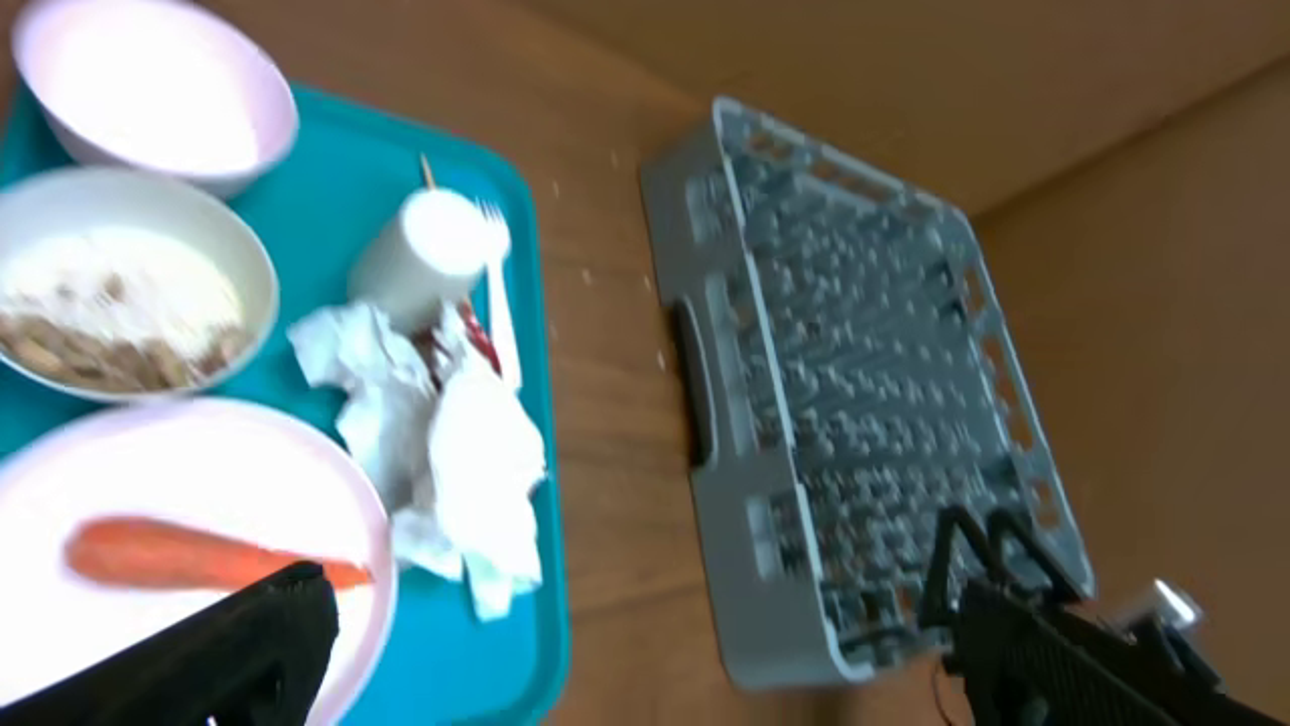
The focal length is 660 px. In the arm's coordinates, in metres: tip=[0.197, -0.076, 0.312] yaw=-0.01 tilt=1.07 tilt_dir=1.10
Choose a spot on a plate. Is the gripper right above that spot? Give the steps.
Plate: pixel (212, 464)
Spot straight below the gripper: (240, 650)
Gap right in the image: about -0.035 m
Gap up in the image: about 0.085 m
Image right, in the arm's axes = (cos(yaw), sin(yaw)) = (cos(-0.01), sin(-0.01)) = (1.000, -0.010)
Image up, in the arm's axes = (-sin(yaw), cos(yaw)) = (0.010, 1.000)
Move = gap right * image right + gap up * image up = -0.035 * (1.000, -0.010) + 0.085 * (0.010, 1.000) = (-0.034, 0.085) m
Goal = tip + move = (0.197, -0.076) + (-0.034, 0.085) = (0.163, 0.009) m
Length of the move = sqrt((-0.034)^2 + 0.085^2) = 0.092 m
Lined up (within 0.02 m)? 0.092 >= 0.02, so no
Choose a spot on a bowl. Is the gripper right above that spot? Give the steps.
Bowl: pixel (158, 89)
Spot straight below the gripper: (240, 650)
Gap right in the image: about -0.117 m
Gap up in the image: about 0.298 m
Image right, in the arm's axes = (cos(yaw), sin(yaw)) = (cos(-0.01), sin(-0.01)) = (1.000, -0.010)
Image up, in the arm's axes = (-sin(yaw), cos(yaw)) = (0.010, 1.000)
Move = gap right * image right + gap up * image up = -0.117 * (1.000, -0.010) + 0.298 * (0.010, 1.000) = (-0.114, 0.299) m
Goal = tip + move = (0.197, -0.076) + (-0.114, 0.299) = (0.083, 0.223) m
Length of the move = sqrt((-0.114)^2 + 0.299^2) = 0.320 m
Lined up (within 0.02 m)? 0.320 >= 0.02, so no
